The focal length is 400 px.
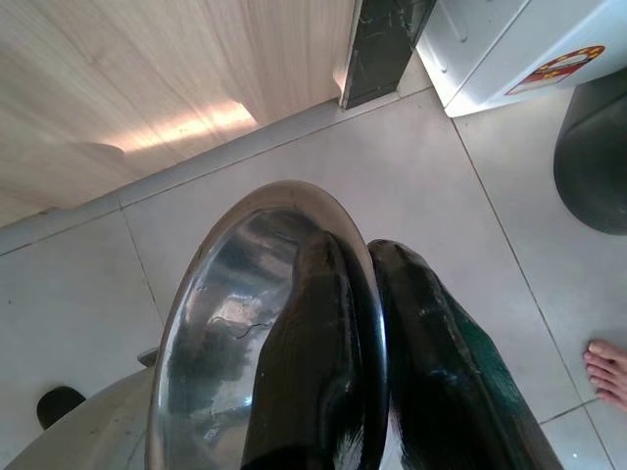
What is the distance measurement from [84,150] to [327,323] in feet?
1.76

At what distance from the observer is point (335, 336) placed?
6.1 cm

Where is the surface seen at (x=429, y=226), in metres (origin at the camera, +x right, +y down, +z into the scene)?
(0.207, -0.013, 0.690)

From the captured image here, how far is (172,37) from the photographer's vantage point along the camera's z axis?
0.37 metres

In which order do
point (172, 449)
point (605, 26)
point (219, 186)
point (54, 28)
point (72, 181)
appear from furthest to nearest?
point (219, 186)
point (72, 181)
point (605, 26)
point (54, 28)
point (172, 449)

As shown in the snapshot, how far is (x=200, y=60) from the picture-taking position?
0.42 meters

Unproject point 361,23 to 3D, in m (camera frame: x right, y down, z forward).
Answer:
(0.058, -0.252, 0.463)

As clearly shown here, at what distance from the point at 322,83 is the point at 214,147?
8.22 inches

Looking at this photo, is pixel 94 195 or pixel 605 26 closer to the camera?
pixel 605 26

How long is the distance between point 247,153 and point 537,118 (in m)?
0.53

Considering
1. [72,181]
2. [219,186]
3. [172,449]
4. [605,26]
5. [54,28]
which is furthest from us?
[219,186]

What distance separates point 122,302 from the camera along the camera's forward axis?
649 mm

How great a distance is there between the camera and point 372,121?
2.284 feet

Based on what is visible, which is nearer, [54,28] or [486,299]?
[54,28]

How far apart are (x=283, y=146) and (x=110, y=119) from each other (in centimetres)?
28.6

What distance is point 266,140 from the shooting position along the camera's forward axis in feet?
2.19

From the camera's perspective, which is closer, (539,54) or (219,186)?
(539,54)

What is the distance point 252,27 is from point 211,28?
0.05 metres

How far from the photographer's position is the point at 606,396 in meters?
0.67

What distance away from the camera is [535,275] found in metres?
0.69

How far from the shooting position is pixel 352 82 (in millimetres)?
611

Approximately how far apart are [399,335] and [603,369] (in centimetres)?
80.7

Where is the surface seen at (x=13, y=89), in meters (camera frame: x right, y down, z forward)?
(-0.268, -0.130, 0.348)
